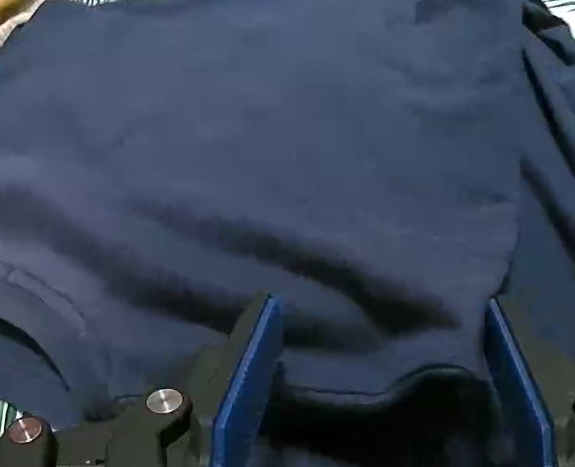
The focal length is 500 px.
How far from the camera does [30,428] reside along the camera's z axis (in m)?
0.079

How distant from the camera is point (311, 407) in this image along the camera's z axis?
14.3cm

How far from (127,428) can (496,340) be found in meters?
0.075

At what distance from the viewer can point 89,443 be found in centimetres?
8.1

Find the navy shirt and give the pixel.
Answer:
(240,147)

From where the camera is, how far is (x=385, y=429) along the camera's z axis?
14.7 cm

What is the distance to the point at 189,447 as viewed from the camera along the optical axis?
0.078 metres

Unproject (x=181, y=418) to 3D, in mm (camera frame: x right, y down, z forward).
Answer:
(-19, 31, 81)

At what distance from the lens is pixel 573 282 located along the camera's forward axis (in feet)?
0.505

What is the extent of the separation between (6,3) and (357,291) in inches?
21.35

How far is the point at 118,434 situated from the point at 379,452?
0.308ft

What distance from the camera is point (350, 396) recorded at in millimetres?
139

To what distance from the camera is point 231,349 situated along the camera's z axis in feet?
0.331

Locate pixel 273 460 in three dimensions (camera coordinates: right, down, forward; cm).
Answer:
(-0.7, 7.3, 15.2)
